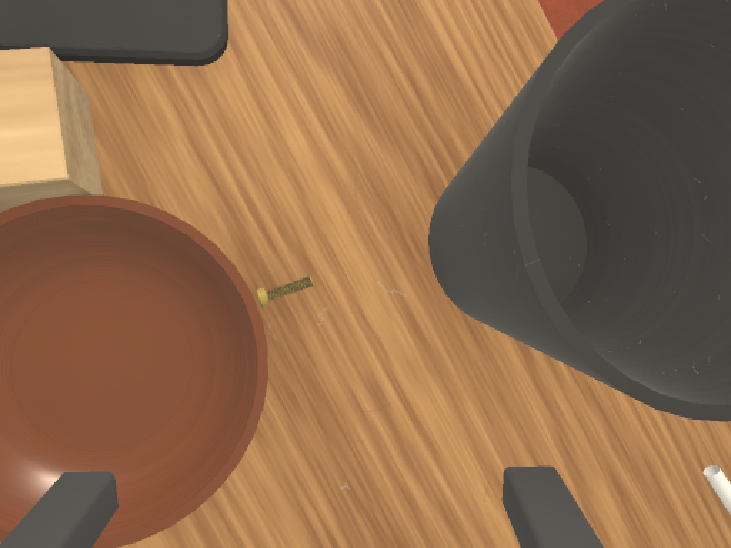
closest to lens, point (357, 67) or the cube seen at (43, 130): the cube seen at (43, 130)
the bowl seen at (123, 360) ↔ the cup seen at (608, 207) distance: 16.4 centimetres
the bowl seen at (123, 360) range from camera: 17.3 centimetres
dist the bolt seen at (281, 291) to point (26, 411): 8.3 centimetres
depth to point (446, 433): 19.4 centimetres
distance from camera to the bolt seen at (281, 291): 18.2 centimetres
